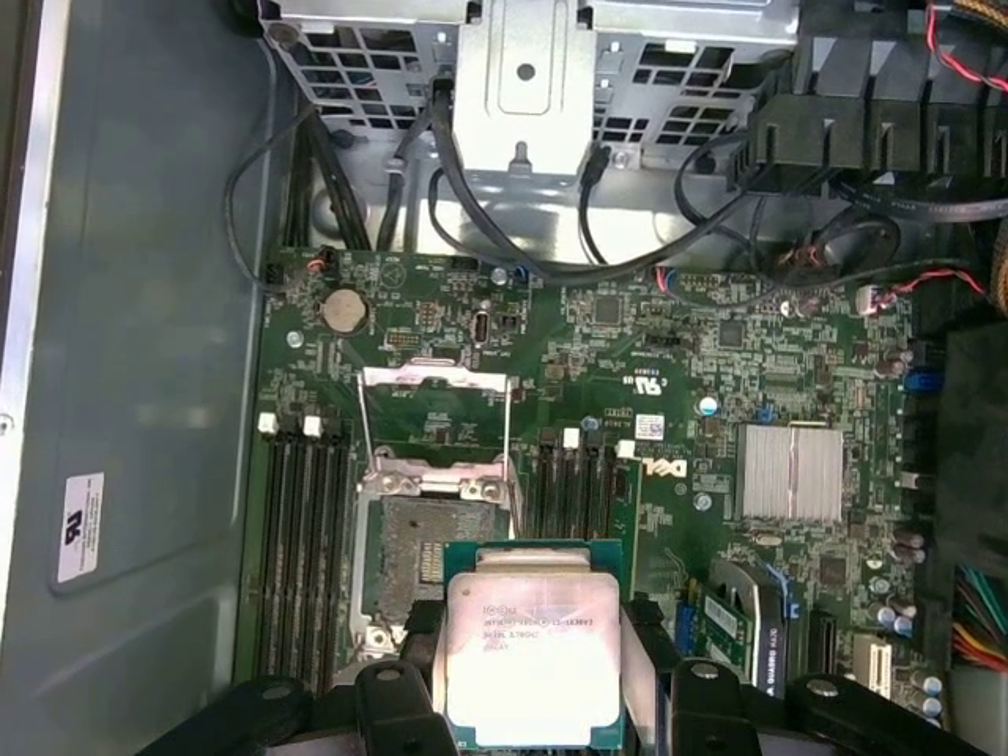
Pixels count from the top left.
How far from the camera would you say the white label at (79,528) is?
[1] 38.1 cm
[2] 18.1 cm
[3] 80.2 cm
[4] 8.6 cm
2
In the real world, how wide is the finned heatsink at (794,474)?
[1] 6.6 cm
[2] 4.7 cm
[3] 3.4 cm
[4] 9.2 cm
2
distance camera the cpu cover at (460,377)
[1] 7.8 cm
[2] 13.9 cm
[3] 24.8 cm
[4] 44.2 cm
3
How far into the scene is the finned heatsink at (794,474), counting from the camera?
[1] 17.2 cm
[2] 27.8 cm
2
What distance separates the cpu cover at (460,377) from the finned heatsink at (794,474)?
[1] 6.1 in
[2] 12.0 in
1
